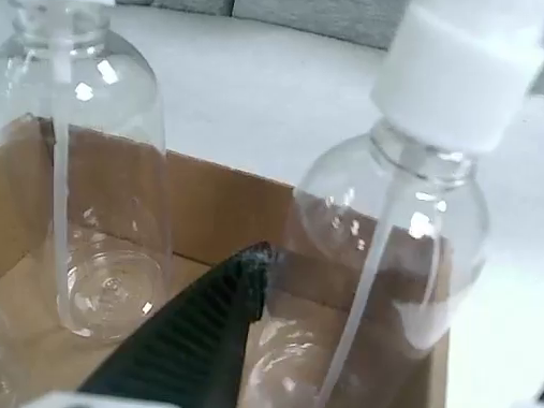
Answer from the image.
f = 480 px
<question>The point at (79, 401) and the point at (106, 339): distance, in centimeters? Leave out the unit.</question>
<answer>10.1</answer>
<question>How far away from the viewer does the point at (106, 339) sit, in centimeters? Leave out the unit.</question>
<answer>17.4</answer>
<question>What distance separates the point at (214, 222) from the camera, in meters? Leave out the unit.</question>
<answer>0.186</answer>
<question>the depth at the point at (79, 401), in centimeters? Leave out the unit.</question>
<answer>7.8</answer>
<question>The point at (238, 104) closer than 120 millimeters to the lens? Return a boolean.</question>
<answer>false</answer>
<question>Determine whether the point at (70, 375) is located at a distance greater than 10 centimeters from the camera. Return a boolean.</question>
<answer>true</answer>
